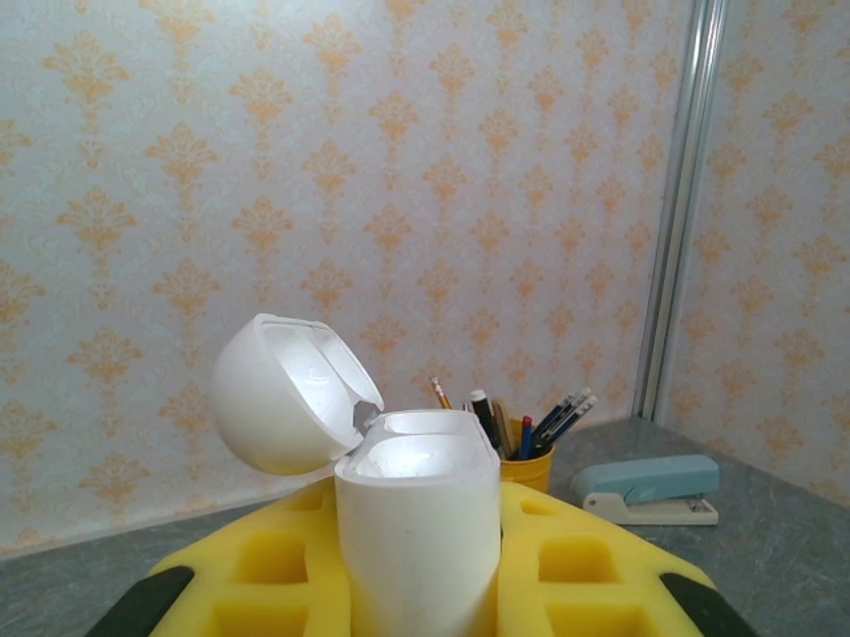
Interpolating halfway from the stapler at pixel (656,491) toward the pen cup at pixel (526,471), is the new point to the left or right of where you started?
left

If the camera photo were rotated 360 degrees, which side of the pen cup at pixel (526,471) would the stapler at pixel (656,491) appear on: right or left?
right

